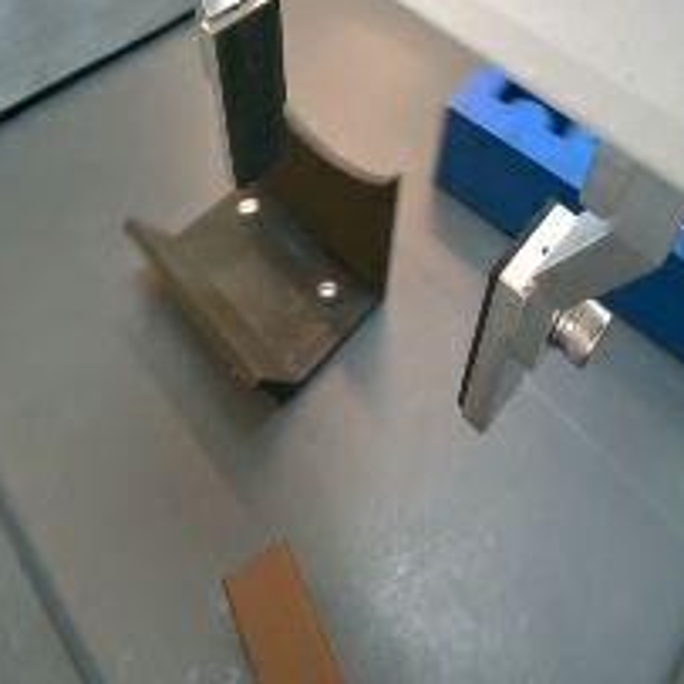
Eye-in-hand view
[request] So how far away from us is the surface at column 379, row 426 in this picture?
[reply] It's about 295 mm away.
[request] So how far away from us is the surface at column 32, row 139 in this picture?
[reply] It's about 393 mm away.
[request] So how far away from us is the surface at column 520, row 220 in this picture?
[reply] It's about 352 mm away.
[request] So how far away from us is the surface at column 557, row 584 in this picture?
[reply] It's about 258 mm away.
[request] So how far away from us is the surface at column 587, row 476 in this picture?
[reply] It's about 285 mm away.
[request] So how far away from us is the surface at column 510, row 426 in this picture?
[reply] It's about 298 mm away.
